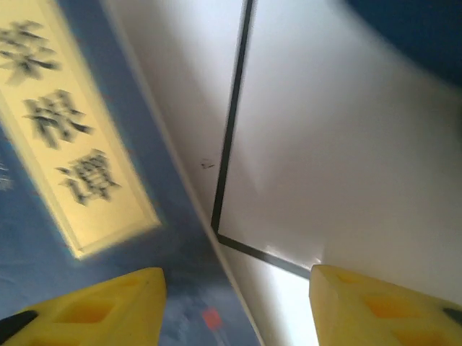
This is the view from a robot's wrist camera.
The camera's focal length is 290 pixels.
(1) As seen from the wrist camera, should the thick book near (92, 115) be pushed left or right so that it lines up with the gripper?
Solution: Right.
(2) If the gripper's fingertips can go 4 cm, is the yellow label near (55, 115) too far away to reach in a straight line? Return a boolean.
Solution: True
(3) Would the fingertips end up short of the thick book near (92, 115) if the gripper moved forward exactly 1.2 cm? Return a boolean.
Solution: True
